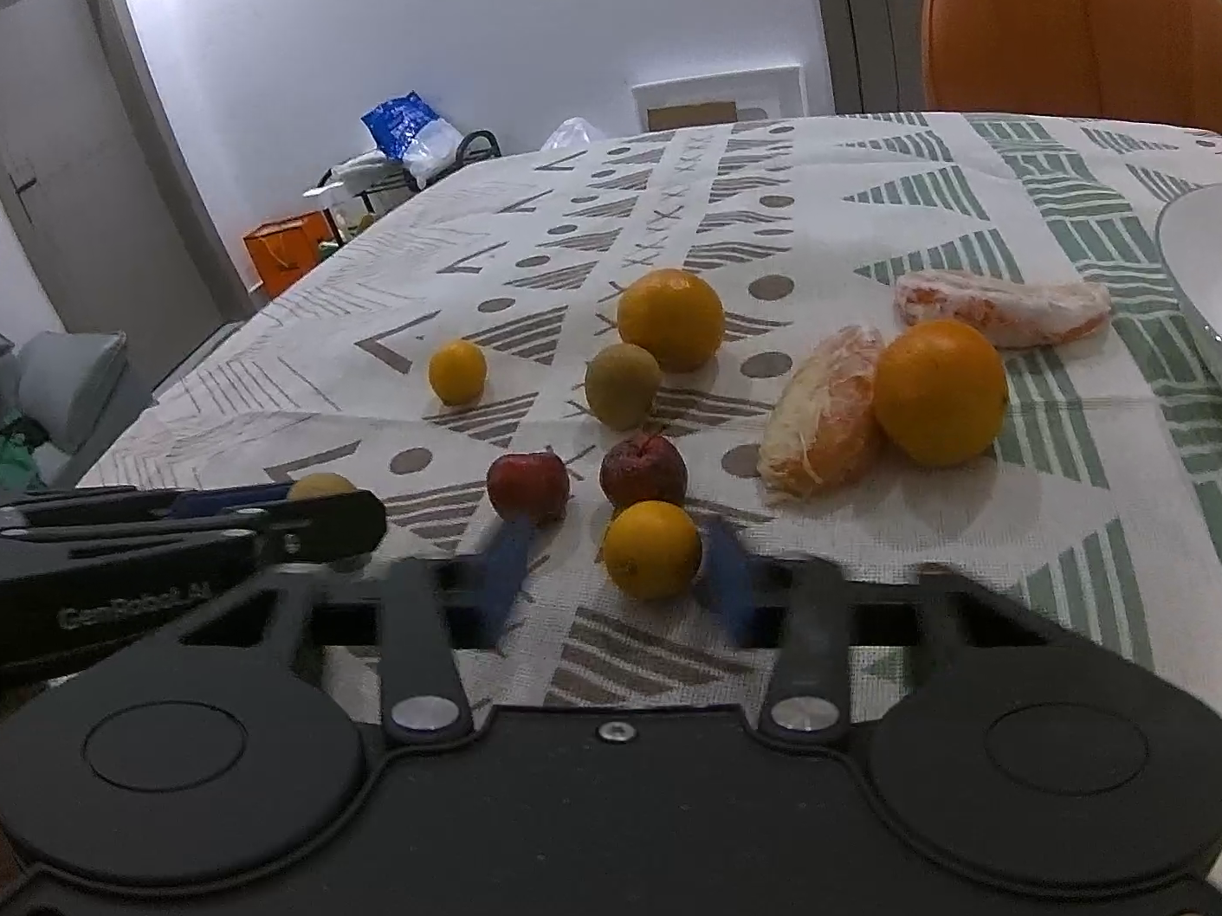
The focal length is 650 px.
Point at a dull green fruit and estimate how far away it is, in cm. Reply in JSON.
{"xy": [623, 386], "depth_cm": 21.3}
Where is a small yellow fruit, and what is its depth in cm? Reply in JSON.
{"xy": [458, 370], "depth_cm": 25.3}
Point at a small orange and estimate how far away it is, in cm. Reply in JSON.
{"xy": [653, 548], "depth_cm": 15.4}
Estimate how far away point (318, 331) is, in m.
0.347
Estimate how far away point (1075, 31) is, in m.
0.516
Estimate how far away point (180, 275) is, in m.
2.297
